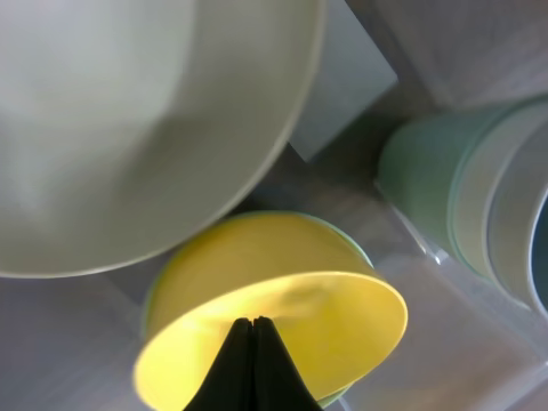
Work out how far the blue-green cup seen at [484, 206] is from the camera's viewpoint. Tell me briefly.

Along the camera's viewing axis, the blue-green cup seen at [484, 206] is 12.4 centimetres out.

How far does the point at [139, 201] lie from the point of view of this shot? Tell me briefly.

The estimated depth of the point at [139, 201] from the camera is 16.6 centimetres.

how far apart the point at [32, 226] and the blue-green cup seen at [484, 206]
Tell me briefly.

Straight-line distance, the point at [32, 226] to the blue-green cup seen at [484, 206]: 17.5 centimetres.

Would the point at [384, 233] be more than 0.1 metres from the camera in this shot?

yes

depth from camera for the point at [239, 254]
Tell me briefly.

The distance between the lens and the point at [239, 254] is 14.8 centimetres.

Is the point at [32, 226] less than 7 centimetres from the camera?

no

